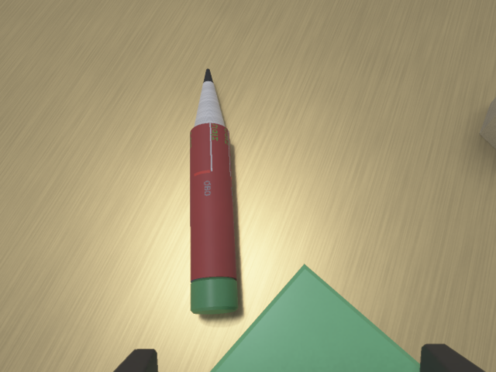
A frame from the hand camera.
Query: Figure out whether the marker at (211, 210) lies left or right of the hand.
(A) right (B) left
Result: (B) left
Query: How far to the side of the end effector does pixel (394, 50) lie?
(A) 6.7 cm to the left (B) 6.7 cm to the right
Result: (B) 6.7 cm to the right
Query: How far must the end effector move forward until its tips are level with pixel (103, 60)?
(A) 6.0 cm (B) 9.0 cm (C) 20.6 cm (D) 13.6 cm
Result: (D) 13.6 cm
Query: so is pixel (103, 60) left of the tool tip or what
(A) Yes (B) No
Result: (A) Yes
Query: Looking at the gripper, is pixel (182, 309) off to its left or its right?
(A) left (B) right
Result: (A) left
